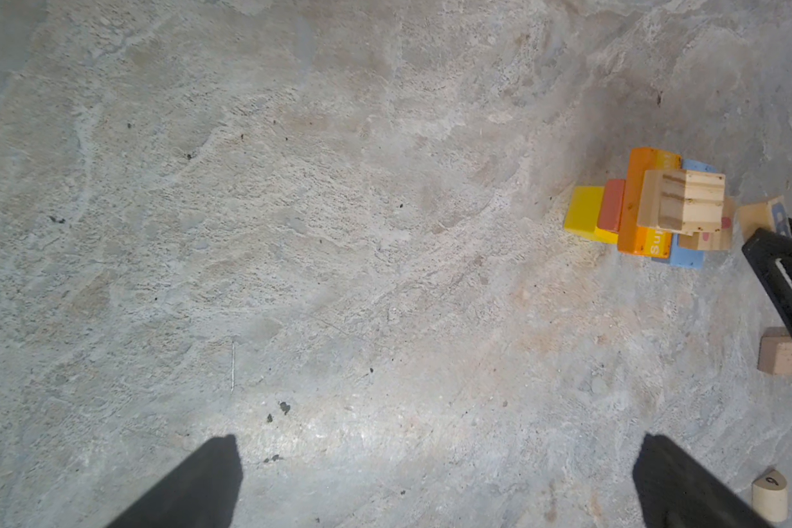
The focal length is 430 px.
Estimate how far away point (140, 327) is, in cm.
20.7
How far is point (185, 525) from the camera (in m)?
0.07
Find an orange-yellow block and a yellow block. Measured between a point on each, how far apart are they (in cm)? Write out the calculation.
Orange-yellow block: pixel (641, 240), depth ≈ 24.8 cm
Yellow block: pixel (585, 197), depth ≈ 28.9 cm
Difference in the image plane ≈ 3.0 cm
Depth difference = 28.9 - 24.8 = 4.1 cm
Straight-line distance = √(difference in the image plane² + depth difference²) = √(3.0² + 4.1²) = 5.1 cm
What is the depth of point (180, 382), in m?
0.21
